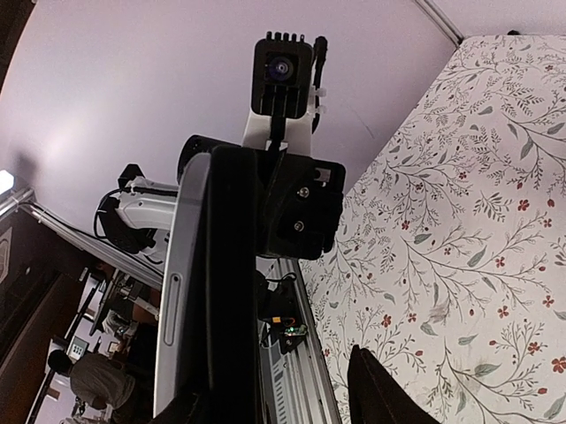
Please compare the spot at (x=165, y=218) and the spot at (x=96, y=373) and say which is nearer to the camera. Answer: spot at (x=165, y=218)
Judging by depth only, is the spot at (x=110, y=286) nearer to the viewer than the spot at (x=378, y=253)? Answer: no
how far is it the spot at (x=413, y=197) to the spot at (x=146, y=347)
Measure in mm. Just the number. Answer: 3522
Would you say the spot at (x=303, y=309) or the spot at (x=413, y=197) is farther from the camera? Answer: spot at (x=303, y=309)
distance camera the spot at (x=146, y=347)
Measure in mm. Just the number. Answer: 3021
